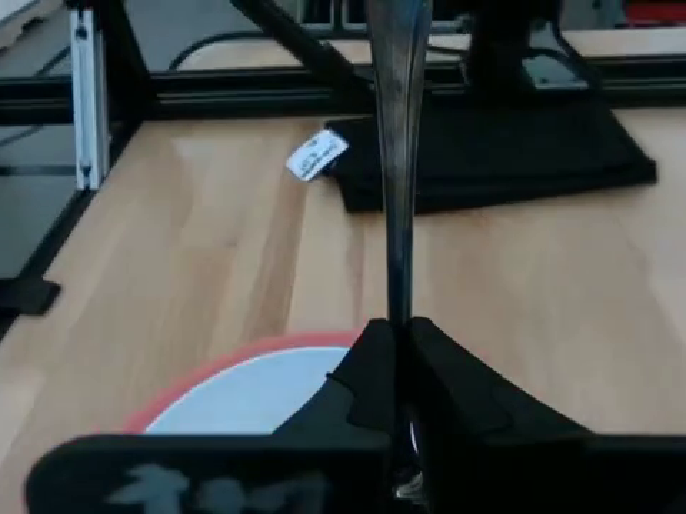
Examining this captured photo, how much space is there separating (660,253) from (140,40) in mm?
483

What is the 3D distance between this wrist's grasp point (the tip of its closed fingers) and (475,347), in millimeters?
177

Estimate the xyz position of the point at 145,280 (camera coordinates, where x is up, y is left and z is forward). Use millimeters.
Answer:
(-16, 137, 323)

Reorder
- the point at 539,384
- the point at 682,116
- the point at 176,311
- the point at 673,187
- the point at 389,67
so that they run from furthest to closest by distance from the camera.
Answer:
1. the point at 682,116
2. the point at 673,187
3. the point at 176,311
4. the point at 539,384
5. the point at 389,67

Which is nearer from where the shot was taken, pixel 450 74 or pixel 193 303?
pixel 193 303

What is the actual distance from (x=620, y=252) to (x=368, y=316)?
18.4 centimetres

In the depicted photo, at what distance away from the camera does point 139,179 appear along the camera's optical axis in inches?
16.00

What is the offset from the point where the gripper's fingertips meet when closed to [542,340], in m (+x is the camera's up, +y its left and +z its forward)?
(-0.031, -0.105, 0.162)

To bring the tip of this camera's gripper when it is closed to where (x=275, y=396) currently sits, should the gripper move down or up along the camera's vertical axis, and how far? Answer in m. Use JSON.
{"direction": "down", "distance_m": 0.050}

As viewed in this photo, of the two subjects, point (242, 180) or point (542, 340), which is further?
point (242, 180)

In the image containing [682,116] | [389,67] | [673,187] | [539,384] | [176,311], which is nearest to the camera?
[389,67]

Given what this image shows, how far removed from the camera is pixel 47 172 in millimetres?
428

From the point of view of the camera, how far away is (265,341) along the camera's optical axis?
273mm

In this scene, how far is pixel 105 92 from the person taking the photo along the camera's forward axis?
41.9 centimetres

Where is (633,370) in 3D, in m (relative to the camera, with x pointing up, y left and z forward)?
(-0.064, -0.163, 0.254)

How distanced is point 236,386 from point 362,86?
0.316 m

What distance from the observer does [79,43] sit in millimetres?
401

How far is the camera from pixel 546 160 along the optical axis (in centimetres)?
36.4

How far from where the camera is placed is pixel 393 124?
0.299ft

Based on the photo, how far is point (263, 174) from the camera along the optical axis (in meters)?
0.399

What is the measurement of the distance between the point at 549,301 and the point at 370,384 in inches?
9.93

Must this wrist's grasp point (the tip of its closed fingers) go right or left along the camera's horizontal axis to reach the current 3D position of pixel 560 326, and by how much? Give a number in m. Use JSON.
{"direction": "right", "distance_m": 0.119}

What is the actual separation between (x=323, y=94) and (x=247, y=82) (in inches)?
3.44

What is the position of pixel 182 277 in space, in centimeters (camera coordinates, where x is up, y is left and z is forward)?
(-1.4, 11.2, 32.3)

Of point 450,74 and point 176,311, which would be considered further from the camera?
point 450,74

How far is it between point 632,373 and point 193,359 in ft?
0.827

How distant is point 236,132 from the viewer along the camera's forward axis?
1.479ft
